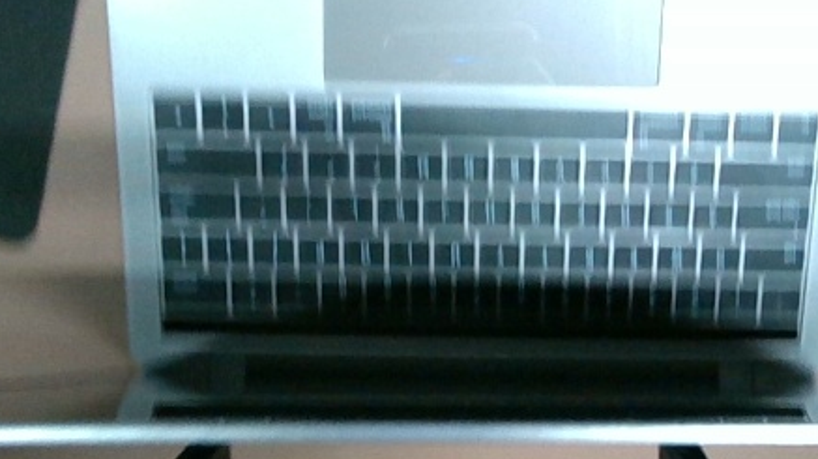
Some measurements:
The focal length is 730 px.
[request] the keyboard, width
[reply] It's about 9.7 centimetres across.
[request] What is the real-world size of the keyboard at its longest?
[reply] Estimated 27.3 centimetres.
